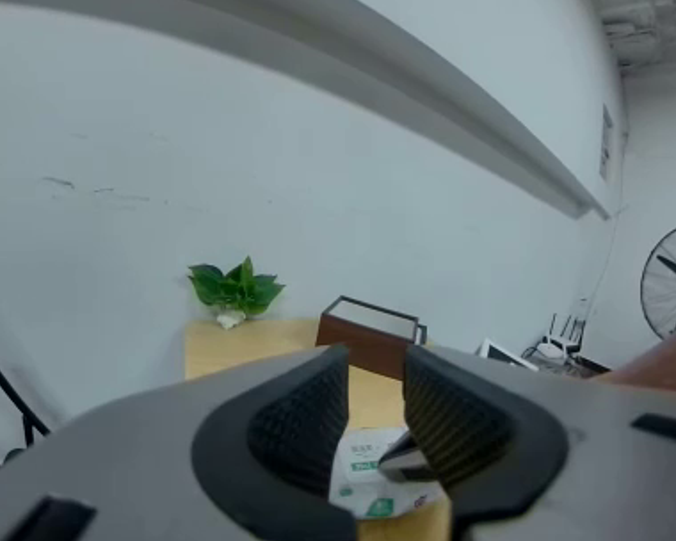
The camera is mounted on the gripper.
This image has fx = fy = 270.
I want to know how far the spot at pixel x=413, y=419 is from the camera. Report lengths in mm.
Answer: 111
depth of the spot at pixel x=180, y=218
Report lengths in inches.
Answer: 21.7
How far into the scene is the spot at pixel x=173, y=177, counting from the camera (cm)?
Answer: 51.6
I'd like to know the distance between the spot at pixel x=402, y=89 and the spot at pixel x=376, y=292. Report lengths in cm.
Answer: 63.7
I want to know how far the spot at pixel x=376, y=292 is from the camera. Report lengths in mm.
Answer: 852
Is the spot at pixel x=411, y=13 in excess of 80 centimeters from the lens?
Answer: no
